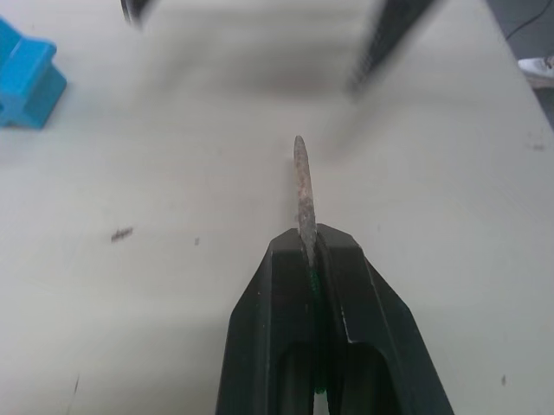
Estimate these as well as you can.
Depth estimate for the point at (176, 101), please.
~0.145 metres
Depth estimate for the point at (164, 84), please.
~0.150 metres
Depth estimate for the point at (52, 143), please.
~0.136 metres
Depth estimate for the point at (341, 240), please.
~0.082 metres
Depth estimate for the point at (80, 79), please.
~0.155 metres
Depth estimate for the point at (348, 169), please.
~0.125 metres
